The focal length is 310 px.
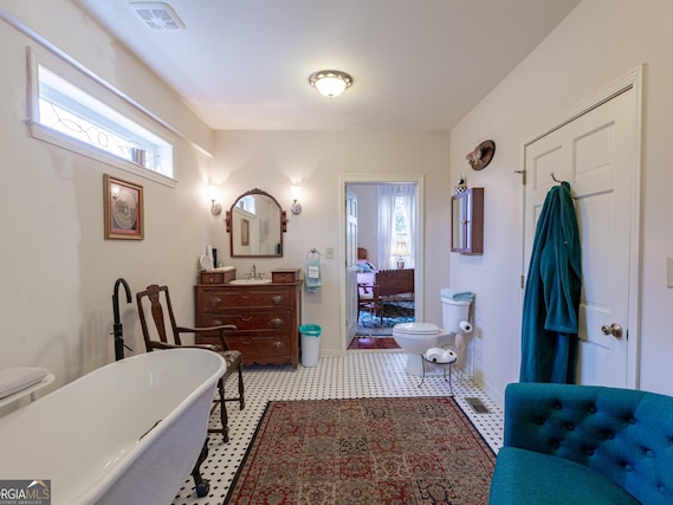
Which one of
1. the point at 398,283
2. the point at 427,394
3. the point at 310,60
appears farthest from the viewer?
the point at 398,283

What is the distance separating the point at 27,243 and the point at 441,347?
293cm

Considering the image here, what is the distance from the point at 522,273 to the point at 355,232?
2.60 meters

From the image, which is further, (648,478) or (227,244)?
(227,244)

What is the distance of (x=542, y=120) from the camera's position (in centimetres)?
185

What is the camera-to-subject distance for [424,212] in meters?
3.44

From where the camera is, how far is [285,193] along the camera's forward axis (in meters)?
3.47

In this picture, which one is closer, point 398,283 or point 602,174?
point 602,174

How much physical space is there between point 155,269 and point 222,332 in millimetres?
727

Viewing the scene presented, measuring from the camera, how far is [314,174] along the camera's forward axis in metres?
3.45

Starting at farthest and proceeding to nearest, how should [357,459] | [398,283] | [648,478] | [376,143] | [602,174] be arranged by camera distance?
[398,283], [376,143], [357,459], [602,174], [648,478]

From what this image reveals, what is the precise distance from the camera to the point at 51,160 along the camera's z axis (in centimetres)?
160

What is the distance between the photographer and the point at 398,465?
67.8 inches

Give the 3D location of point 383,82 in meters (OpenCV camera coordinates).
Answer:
(0.38, -1.33, 2.39)

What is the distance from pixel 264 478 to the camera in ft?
5.49

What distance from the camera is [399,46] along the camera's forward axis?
1946 millimetres

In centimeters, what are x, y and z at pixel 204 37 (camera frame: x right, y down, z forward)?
(-79, -130, 192)

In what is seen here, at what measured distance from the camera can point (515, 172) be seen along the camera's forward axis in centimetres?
211

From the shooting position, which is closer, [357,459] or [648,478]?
[648,478]

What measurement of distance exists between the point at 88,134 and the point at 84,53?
425 mm

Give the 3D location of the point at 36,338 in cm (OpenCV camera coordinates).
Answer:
(-139, 40, 152)

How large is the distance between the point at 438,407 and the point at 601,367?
1204 millimetres

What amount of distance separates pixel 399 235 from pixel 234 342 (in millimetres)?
4500
